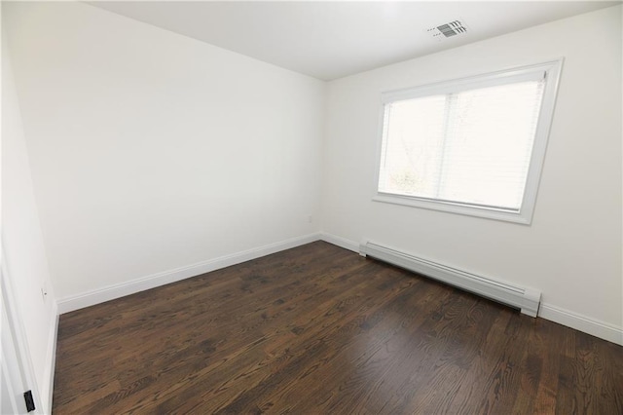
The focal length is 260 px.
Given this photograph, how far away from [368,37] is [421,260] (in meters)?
2.47

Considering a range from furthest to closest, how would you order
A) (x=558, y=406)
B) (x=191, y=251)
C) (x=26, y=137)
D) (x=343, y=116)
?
(x=343, y=116)
(x=191, y=251)
(x=26, y=137)
(x=558, y=406)

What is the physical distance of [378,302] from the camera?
2.57 m

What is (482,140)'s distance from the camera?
2.64 metres

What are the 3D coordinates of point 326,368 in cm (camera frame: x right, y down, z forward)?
(10, 108, 174)

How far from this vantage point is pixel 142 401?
146 cm

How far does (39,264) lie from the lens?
1.81 m

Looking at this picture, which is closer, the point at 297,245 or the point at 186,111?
the point at 186,111

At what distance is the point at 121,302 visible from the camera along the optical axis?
2398mm

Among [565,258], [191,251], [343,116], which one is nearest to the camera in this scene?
[565,258]

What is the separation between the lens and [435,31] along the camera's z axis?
2355 millimetres

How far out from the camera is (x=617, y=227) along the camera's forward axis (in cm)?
201

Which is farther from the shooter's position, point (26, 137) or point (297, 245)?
point (297, 245)

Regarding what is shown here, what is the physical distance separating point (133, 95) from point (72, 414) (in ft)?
7.62

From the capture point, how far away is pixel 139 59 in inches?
91.4

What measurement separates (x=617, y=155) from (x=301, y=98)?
3.25 m

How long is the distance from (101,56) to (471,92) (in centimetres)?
341

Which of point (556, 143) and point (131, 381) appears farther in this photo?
point (556, 143)

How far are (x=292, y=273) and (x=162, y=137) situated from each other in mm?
2014

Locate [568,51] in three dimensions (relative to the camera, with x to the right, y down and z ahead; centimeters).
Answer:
(208, -127, 211)

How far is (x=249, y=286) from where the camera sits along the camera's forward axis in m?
2.79

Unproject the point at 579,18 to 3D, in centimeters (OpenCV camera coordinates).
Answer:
(211, -148, 204)

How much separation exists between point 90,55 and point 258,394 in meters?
2.81
